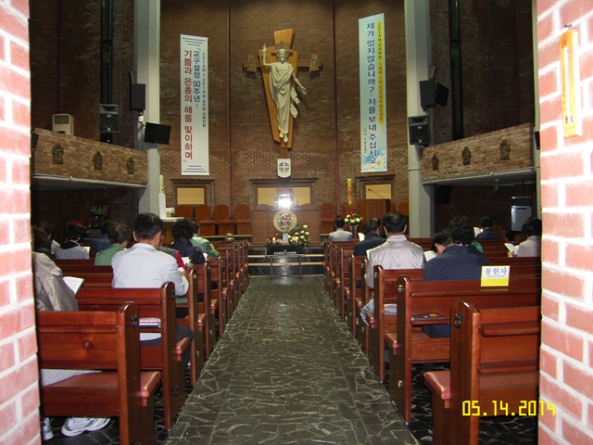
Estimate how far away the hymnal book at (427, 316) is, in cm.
325.0
